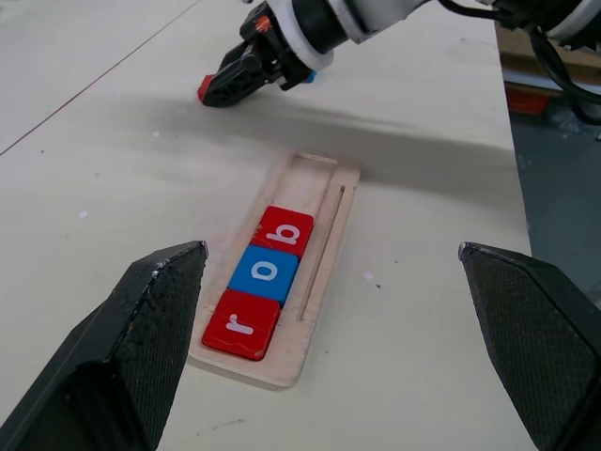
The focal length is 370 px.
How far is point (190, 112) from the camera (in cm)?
30.5
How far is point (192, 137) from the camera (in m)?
0.28
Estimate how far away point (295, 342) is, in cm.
17.9
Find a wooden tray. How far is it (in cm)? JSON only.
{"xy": [324, 202], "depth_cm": 24.2}
